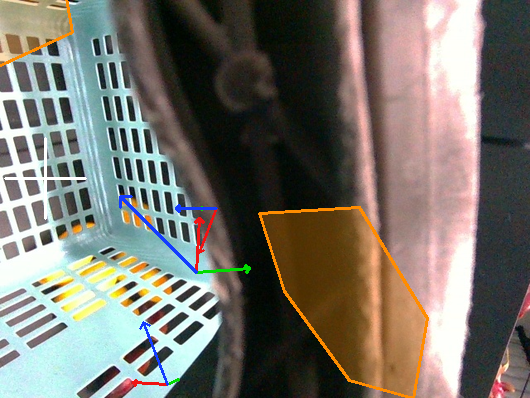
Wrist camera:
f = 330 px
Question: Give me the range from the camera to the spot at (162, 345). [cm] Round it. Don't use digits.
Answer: twenty-two centimetres

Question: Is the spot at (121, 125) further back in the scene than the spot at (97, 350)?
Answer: yep

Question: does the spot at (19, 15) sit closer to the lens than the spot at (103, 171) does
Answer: yep

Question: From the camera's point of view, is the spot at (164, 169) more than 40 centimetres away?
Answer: nope

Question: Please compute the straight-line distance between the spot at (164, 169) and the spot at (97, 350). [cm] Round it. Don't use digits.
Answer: sixteen centimetres

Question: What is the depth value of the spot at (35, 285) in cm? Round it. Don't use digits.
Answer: twenty-seven centimetres

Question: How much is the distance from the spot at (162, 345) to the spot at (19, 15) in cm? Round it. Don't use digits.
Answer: twenty-five centimetres

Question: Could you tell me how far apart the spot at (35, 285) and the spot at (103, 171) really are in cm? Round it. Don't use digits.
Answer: eleven centimetres

